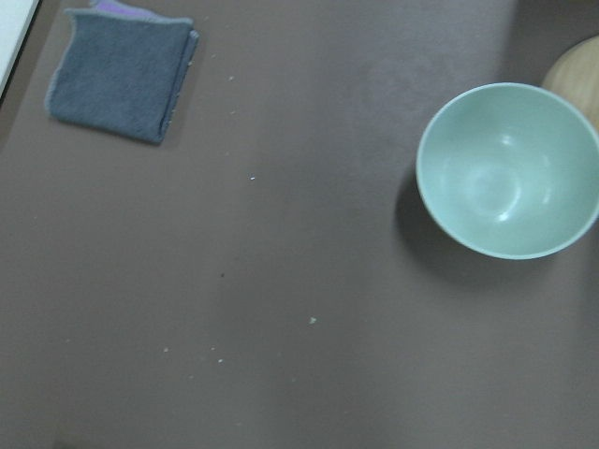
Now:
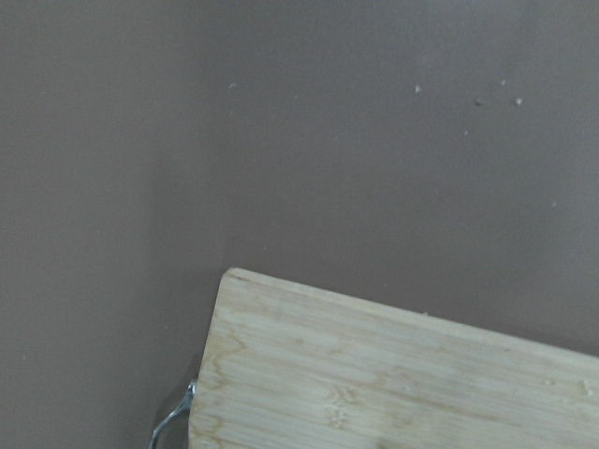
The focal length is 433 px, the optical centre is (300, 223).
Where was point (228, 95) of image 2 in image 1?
[64, 347]
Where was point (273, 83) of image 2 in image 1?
[88, 341]
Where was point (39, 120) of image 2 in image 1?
out of view
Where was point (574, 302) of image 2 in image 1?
out of view
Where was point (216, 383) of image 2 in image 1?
out of view
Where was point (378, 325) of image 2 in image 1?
out of view
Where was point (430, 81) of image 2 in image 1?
[172, 346]
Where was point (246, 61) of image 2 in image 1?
[75, 327]
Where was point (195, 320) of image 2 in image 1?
out of view
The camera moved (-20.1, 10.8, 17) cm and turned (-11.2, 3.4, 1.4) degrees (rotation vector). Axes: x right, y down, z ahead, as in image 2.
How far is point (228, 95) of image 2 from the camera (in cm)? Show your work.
Match in image 1: (64, 347)
Lens distortion: small
With the camera's turn undone = (64, 347) rotated by (11.2, -3.4, -1.4) degrees = (41, 268)
Shift in x = 41 - 228 = -187 px
Pixels from centre = 41 - 300 = -259 px
Depth = (focal length · move right - pixels from centre · move ahead) / shift = (433 · (-20.1) - (-259) · 17) / (-187) = (-8703.3 - (-4403)) / (-187) = -4300.3 / (-187) = 23.0 cm
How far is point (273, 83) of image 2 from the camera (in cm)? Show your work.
Match in image 1: (88, 341)
Lens distortion: small
With the camera's turn undone = (88, 341) rotated by (11.2, -3.4, -1.4) degrees = (65, 261)
Shift in x = 65 - 273 = -208 px
Pixels from centre = 65 - 300 = -235 px
Depth = (focal length · move right - pixels from centre · move ahead) / shift = (433 · (-20.1) - (-235) · 17) / (-208) = (-8703.3 - (-3995)) / (-208) = -4708.3 / (-208) = 22.6 cm
